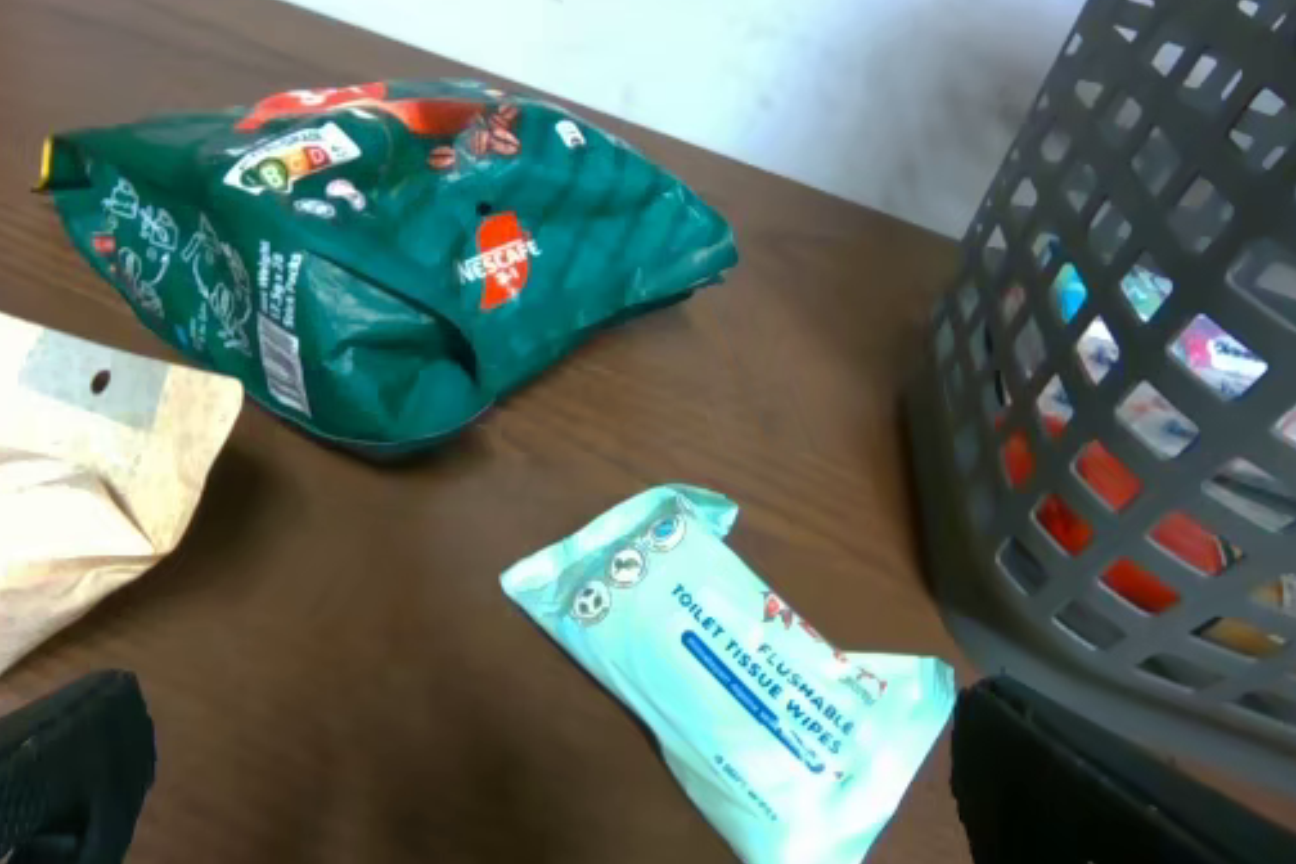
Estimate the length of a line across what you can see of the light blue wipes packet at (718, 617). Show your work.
Physical size ~ 11.5 cm
Endpoints: (620, 505), (889, 813)
Size in the image = sqrt((889 - 620)**2 + (813 - 505)**2) = 409 px
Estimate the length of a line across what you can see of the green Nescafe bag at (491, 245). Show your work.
Physical size ~ 23.1 cm
Endpoints: (135, 311), (709, 206)
Size in the image = sqrt((709 - 135)**2 + (311 - 206)**2) = 584 px
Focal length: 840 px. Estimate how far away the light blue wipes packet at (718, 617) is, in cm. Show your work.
Depth = focal length * physical size / size in the image = 840 * 11.5 / 409 = 23.6 cm
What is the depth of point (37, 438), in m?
0.245
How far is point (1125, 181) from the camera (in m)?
0.256
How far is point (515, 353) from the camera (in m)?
0.319
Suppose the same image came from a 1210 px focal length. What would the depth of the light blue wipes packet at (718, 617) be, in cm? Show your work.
Depth = focal length * physical size / size in the image = 1210 * 11.5 / 409 = 34.0 cm
